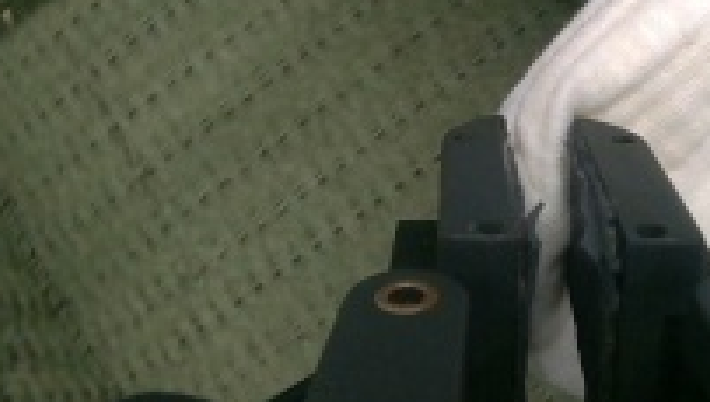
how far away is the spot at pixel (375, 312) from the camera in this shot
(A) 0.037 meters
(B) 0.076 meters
(B)
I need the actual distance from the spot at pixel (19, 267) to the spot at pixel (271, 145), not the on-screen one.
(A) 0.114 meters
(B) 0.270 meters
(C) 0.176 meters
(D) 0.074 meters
(A)
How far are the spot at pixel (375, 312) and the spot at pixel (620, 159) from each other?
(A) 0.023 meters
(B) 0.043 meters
(B)
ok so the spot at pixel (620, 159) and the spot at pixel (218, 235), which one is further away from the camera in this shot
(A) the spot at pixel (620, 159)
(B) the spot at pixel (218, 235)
(B)
